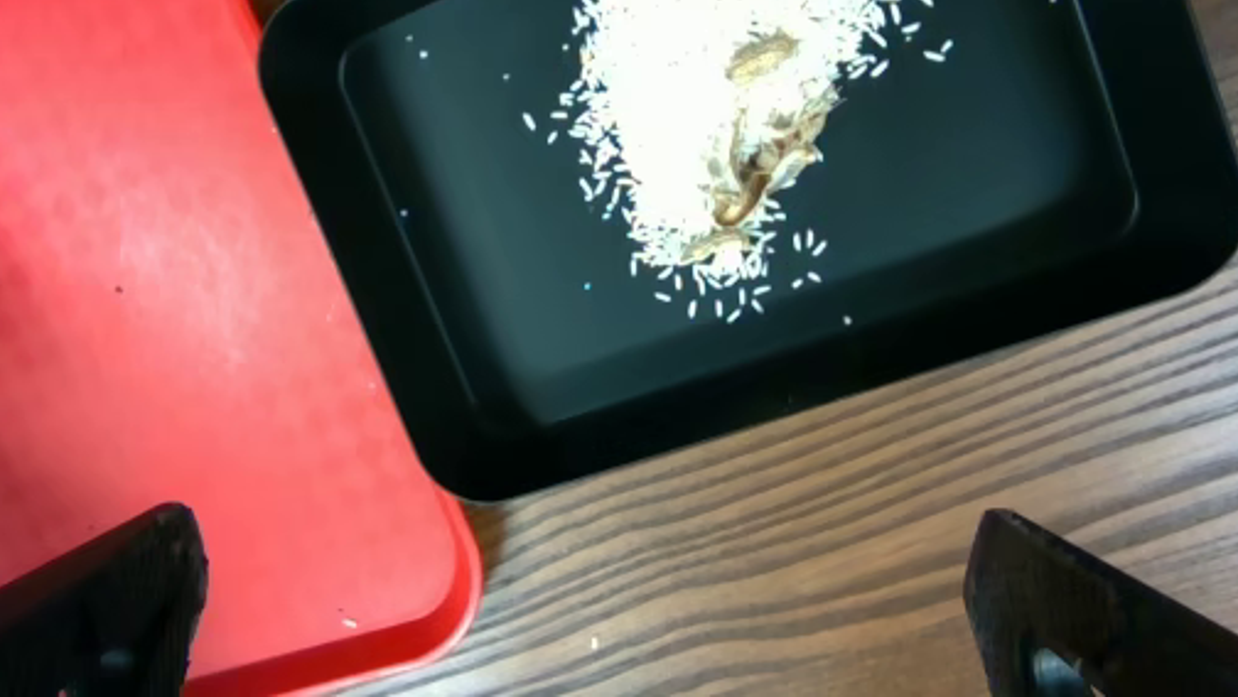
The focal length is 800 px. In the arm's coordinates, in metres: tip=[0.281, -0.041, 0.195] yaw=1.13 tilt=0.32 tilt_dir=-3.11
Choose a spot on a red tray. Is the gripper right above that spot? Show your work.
Red tray: pixel (87, 342)
Going straight down, the gripper lands at: (668, 269)
Offset right in the picture ≈ -0.250 m
Offset up in the picture ≈ -0.040 m
Picture right, in the arm's axes = (cos(yaw), sin(yaw)) = (cos(1.13), sin(1.13)) = (0.427, 0.904)
Picture up, in the arm's axes = (-sin(yaw), cos(yaw)) = (-0.904, 0.427)
Move = offset right · picture right + offset up · picture up = -0.250 · (0.427, 0.904) + (-0.040) · (-0.904, 0.427) = (-0.071, -0.243) m
New position = tip + move = (0.281, -0.041) + (-0.071, -0.243) = (0.210, -0.284) m
Distance to move = √((-0.071)² + (-0.243)²) = 0.253 m
Lined up (within 0.02 m)? 0.253 ≥ 0.02, so no
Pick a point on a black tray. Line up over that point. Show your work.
Black tray: pixel (1025, 192)
Going straight down, the gripper lands at: (668, 269)
Offset right in the picture ≈ 0.121 m
Offset up in the picture ≈ 0.030 m
Picture right, in the arm's axes = (cos(yaw), sin(yaw)) = (cos(1.13), sin(1.13)) = (0.427, 0.904)
Picture up, in the arm's axes = (-sin(yaw), cos(yaw)) = (-0.904, 0.427)
Move = offset right · picture right + offset up · picture up = 0.121 · (0.427, 0.904) + 0.030 · (-0.904, 0.427) = (0.025, 0.122) m
New position = tip + move = (0.281, -0.041) + (0.025, 0.122) = (0.306, 0.081) m
Distance to move = √(0.025² + 0.122²) = 0.125 m
Lined up to begin with (within 0.02 m)? 0.125 ≥ 0.02, so no
